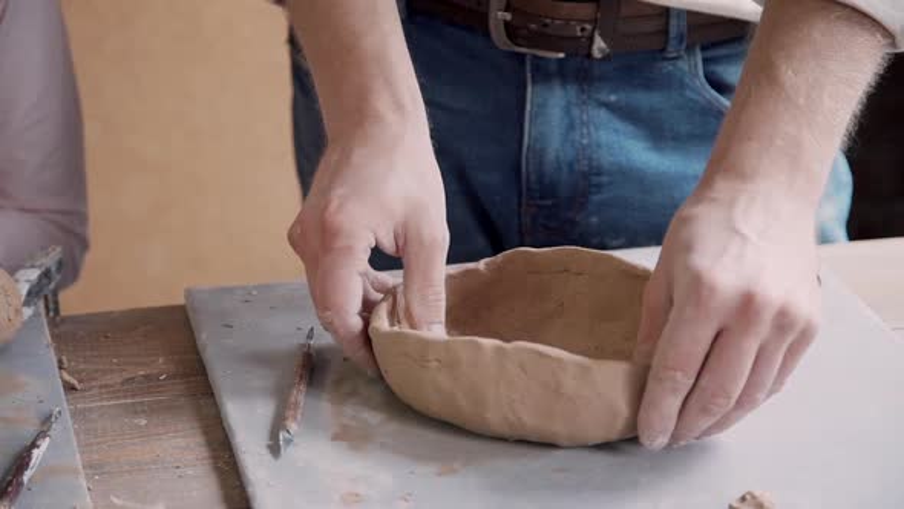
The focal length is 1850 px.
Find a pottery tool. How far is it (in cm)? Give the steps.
Location: (296, 394)
Endpoints: (281, 454), (313, 328)
Size in pixels = √((313 − 281)² + (454 − 328)²) = 130 px
Actual size ≈ 7.5 cm
Depth = focal length × actual size ÷ size in pixels = 1850 × 7.5 ÷ 130 = 106.7 cm
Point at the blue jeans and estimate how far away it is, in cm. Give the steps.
Location: (563, 138)
Endpoints: (296, 124), (843, 161)
Size in pixels = √((843 − 296)² + (161 − 124)²) = 548 px
Actual size ≈ 39.2 cm
Depth = focal length × actual size ÷ size in pixels = 1850 × 39.2 ÷ 548 = 132.3 cm
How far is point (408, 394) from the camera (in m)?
1.07
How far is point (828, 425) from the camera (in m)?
1.07
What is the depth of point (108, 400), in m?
1.10
